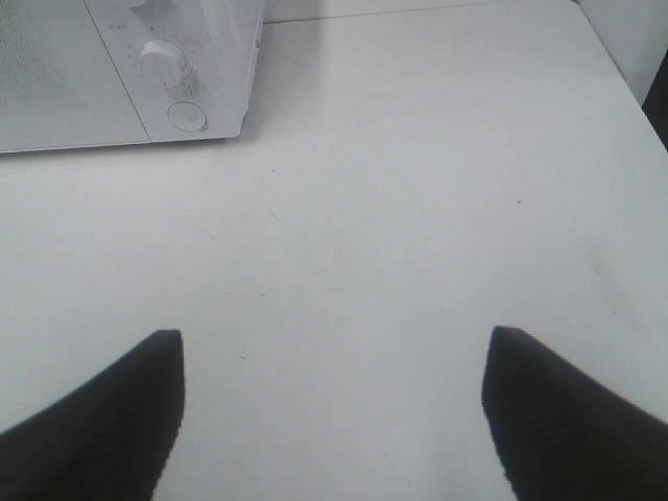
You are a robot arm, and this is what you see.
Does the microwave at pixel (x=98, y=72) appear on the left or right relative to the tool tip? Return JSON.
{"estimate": "left"}
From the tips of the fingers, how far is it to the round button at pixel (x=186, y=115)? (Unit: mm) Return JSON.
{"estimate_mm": 433}
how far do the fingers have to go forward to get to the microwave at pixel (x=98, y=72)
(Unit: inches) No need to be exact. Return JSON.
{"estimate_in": 15}
